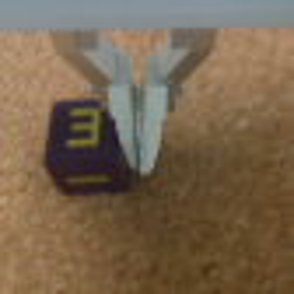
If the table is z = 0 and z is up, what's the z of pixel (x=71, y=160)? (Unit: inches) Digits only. 1.1
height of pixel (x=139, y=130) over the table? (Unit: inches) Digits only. 1.2
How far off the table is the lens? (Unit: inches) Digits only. 6.6
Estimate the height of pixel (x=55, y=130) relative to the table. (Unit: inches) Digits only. 1.5
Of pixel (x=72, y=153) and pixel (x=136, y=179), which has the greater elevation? pixel (x=72, y=153)
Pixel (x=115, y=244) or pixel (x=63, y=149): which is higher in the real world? pixel (x=63, y=149)
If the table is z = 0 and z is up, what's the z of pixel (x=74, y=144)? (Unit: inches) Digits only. 1.3
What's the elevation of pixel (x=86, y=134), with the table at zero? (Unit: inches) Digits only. 1.5
